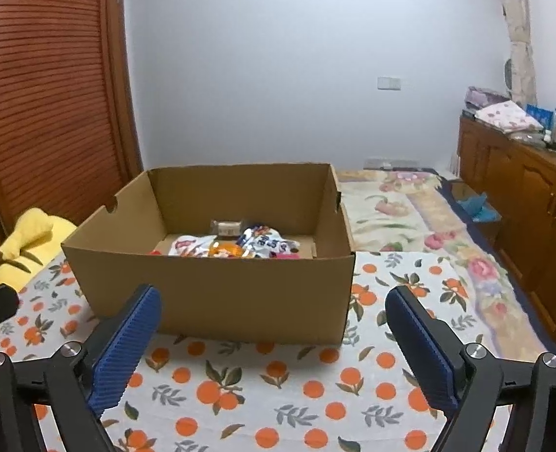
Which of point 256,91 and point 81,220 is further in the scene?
point 256,91

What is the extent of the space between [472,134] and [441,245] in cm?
131.6

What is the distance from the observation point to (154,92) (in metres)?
2.00

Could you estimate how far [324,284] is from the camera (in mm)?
256

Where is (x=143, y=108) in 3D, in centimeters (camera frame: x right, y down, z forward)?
(-107.2, -92.0, 207.7)

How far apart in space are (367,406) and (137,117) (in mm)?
2469

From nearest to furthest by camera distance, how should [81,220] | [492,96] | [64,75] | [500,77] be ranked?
[64,75]
[81,220]
[492,96]
[500,77]

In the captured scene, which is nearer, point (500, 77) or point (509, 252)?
point (509, 252)

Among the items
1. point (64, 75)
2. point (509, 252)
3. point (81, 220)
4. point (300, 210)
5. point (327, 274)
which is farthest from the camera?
point (509, 252)

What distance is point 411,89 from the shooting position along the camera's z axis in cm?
180.9

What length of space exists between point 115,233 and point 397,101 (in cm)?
204.2

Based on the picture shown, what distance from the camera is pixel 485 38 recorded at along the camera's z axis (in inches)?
58.43

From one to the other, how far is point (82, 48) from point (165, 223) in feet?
3.18

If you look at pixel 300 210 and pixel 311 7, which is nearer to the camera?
pixel 300 210

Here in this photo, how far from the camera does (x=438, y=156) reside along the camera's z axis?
2.03 meters

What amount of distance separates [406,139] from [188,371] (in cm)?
216.0

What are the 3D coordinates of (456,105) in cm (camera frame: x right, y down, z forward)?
(133.1, -86.0, 180.3)

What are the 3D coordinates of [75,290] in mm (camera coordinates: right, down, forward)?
(-313, 106, 382)

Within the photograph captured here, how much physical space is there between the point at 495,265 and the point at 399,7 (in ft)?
5.83

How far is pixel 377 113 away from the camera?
1937mm

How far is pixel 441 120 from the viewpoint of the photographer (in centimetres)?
188.2

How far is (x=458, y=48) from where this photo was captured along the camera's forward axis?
1581 mm

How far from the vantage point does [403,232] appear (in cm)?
99.1
